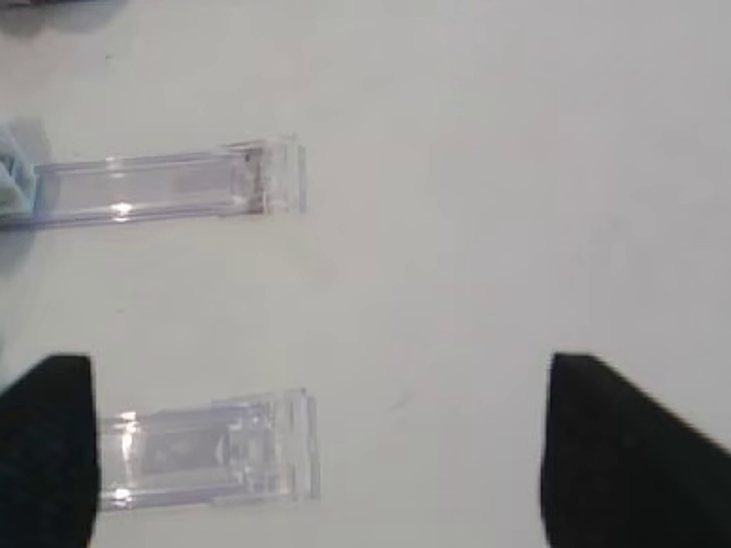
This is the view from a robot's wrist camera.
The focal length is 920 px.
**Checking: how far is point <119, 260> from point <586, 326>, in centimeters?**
19.1 centimetres

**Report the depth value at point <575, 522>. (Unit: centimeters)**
11.2 centimetres

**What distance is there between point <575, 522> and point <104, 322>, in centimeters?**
28.4 centimetres

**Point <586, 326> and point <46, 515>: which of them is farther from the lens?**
point <586, 326>

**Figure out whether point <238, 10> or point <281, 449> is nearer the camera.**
point <281, 449>

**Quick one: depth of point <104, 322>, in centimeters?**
36.5 centimetres

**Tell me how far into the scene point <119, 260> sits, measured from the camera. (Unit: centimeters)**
38.1 centimetres

